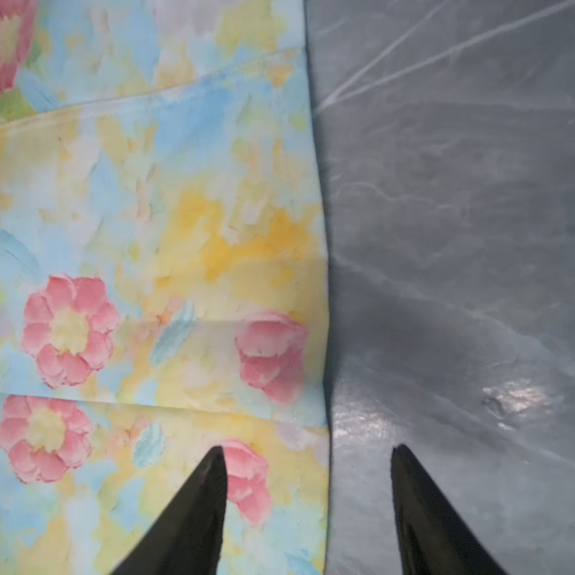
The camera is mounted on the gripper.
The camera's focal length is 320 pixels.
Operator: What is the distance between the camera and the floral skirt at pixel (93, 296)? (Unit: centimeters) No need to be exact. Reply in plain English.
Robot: That's 15 cm.
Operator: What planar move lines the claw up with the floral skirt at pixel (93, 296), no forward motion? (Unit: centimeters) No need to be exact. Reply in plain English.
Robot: Slide 10 cm to the left and 1 cm up.
